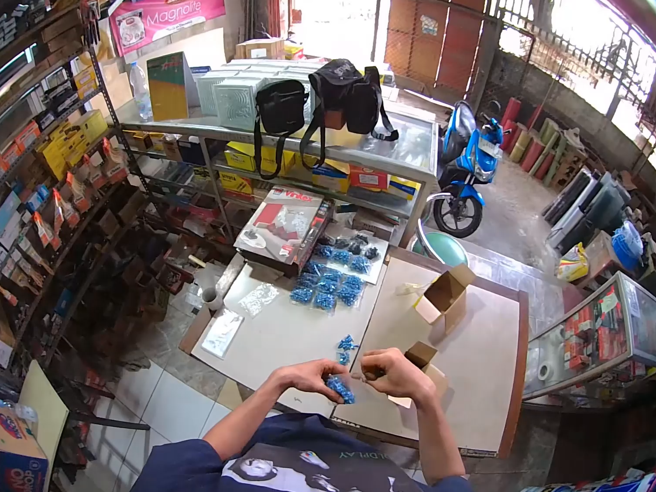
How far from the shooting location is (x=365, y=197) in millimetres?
1128

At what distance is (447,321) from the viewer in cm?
77.8

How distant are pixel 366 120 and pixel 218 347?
0.892m

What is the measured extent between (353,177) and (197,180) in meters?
1.181

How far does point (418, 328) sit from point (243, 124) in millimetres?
974

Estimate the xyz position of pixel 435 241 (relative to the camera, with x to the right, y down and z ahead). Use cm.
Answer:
(68.8, -2.7, 162.3)

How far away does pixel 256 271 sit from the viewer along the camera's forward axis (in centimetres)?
91.7

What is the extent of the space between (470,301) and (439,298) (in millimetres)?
156

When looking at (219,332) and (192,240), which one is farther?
(192,240)

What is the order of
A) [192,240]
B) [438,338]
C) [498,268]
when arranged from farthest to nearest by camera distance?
[498,268] > [192,240] > [438,338]

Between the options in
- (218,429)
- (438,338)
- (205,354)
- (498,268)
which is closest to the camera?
(218,429)

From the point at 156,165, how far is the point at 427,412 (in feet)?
8.234

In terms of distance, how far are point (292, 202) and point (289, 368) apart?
26.17 inches

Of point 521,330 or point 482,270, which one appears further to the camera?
point 482,270

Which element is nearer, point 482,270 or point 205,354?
point 205,354

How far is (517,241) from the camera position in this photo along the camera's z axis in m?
2.393

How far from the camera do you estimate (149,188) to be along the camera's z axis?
5.168 feet

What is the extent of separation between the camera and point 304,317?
834 mm

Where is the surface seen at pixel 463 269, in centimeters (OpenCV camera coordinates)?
(50.0, 8.7, 89.8)

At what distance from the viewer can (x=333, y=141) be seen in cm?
105.9

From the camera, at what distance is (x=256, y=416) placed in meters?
0.394

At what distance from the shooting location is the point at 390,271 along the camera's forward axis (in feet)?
3.148

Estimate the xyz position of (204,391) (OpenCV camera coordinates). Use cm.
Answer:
(-72.8, 87.1, 130.8)
